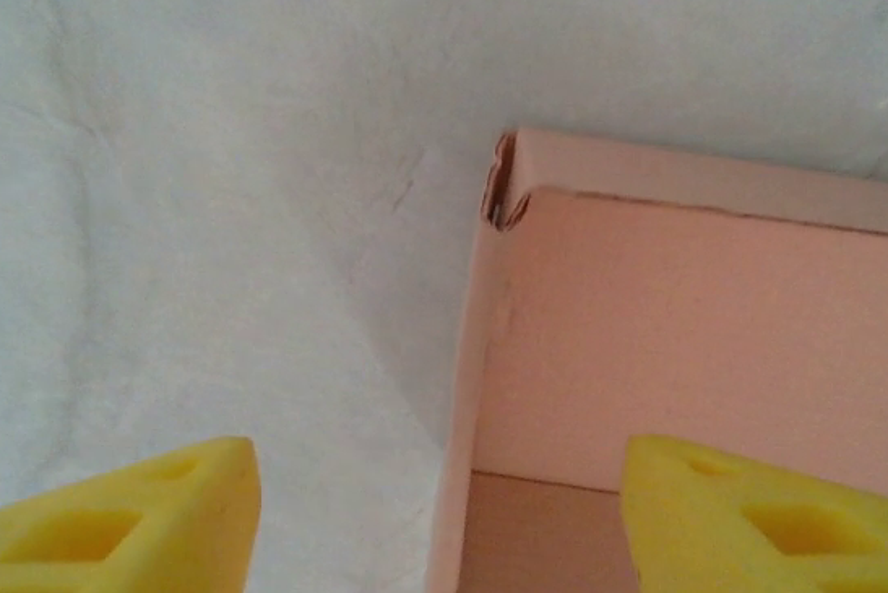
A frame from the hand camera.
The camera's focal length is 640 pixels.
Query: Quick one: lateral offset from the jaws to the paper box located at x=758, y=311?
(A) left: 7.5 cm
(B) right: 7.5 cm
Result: B
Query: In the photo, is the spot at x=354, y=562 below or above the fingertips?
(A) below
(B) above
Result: A
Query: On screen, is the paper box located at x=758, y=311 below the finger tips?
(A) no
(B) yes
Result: A
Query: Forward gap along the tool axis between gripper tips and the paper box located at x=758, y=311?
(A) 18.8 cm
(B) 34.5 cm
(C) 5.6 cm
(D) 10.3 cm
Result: C
